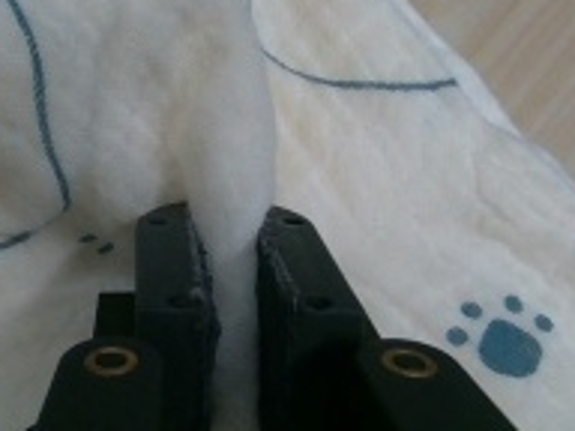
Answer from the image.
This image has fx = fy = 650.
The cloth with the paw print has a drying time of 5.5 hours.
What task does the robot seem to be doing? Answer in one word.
Folding
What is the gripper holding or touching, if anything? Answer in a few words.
A fold of white cloth
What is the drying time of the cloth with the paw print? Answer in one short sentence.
Its drying time is 5.5 hours.
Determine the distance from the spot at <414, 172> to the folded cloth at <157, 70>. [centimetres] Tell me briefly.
Estimated: 4.2 cm.
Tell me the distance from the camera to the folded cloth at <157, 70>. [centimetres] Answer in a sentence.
Its depth is about 9.2 cm.
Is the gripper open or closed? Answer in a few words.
Nearly closed
